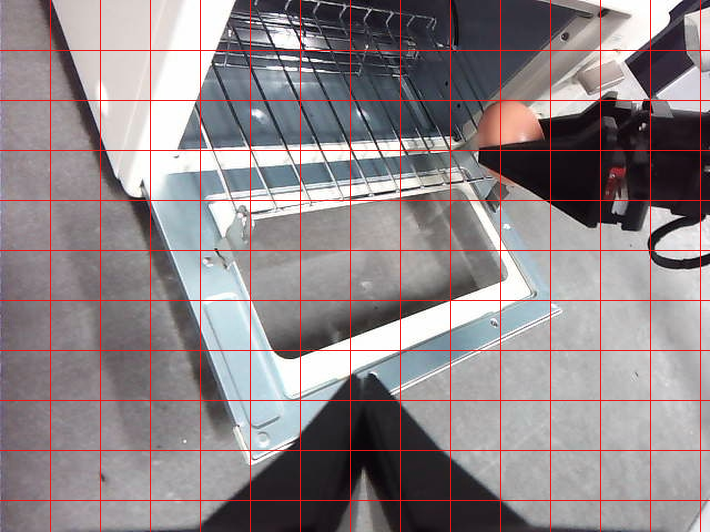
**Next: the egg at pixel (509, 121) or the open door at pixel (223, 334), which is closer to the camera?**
the open door

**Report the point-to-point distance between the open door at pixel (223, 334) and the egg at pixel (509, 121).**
22.7 centimeters

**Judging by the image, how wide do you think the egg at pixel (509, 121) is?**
3.8 centimeters

